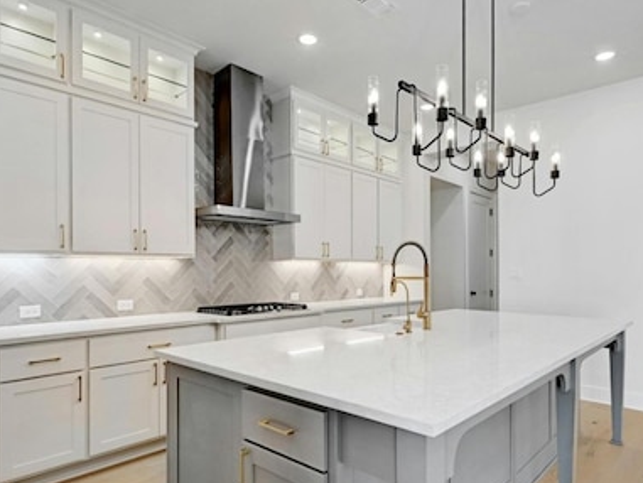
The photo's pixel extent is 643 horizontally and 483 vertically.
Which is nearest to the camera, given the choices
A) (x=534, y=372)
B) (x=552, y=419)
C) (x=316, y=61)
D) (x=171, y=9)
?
(x=534, y=372)

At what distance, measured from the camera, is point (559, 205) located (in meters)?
4.30

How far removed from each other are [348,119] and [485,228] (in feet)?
10.2

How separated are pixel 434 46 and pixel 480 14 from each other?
0.48 metres

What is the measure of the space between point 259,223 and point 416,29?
6.63 feet

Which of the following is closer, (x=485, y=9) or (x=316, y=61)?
(x=485, y=9)

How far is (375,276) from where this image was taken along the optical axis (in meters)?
5.53

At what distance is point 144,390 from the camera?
284 cm

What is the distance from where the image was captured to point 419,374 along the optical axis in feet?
4.67

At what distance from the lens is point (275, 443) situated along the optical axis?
1.34 m

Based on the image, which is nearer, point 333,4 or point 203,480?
point 203,480

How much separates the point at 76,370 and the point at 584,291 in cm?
410

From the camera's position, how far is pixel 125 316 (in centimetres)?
328

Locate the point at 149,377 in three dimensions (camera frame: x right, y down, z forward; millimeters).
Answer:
(-1082, 868, 2871)

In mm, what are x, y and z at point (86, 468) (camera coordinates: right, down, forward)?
(-1380, 1348, 2658)

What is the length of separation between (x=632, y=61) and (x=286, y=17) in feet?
8.94

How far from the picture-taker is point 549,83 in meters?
4.03

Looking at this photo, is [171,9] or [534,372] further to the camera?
[171,9]

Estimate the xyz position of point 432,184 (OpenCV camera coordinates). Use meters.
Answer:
(1.53, -0.75, 6.18)

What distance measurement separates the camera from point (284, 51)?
3.62 m

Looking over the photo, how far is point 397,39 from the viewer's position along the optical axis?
3361 millimetres

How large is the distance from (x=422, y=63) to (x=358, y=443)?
3290 mm

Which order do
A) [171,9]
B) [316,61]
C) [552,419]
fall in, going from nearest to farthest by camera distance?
1. [552,419]
2. [171,9]
3. [316,61]
